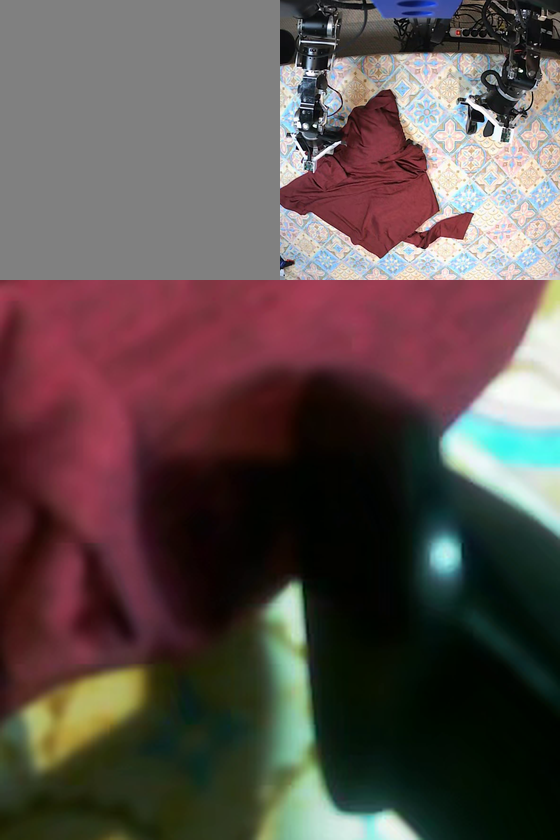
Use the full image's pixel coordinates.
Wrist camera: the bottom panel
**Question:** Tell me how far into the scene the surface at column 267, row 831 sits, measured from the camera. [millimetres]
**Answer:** Depth: 124 millimetres.

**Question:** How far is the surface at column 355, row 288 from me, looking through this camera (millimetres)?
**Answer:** Around 109 millimetres.

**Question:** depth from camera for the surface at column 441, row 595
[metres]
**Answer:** The depth is 0.081 metres.

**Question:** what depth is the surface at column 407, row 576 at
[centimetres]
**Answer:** It's 8.1 centimetres away.

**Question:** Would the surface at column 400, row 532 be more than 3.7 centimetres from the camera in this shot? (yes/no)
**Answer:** Yes

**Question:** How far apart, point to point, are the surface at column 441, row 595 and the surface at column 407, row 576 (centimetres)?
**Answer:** Somewhere around 0.3 centimetres.

